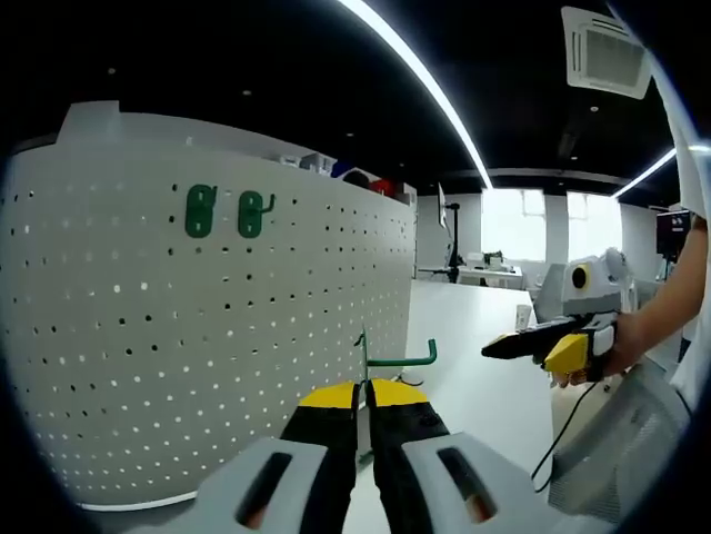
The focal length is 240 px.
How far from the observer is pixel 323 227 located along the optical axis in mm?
279

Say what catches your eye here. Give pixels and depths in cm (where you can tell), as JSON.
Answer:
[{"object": "green hook", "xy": [400, 362]}, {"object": "white table", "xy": [472, 367], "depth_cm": 50.6}]

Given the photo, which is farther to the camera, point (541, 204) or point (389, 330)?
point (541, 204)

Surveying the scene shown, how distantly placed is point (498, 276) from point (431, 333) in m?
2.803

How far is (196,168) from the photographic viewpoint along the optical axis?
15.0 centimetres

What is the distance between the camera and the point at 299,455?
0.049 meters

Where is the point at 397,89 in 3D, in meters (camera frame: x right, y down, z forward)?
(0.464, -2.160, 2.156)

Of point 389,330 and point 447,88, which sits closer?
point 389,330

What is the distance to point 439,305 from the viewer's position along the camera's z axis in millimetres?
1168

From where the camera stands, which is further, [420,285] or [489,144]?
[489,144]

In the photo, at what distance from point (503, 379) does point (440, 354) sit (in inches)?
8.09

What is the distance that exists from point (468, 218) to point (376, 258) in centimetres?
554.1

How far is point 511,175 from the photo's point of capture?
13.331 ft

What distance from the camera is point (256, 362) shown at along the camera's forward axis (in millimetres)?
216

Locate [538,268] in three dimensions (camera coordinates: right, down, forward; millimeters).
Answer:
(3983, -61, 4084)

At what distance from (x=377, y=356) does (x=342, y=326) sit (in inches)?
4.90

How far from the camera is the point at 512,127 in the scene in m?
2.514

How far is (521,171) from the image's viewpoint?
3.758 m
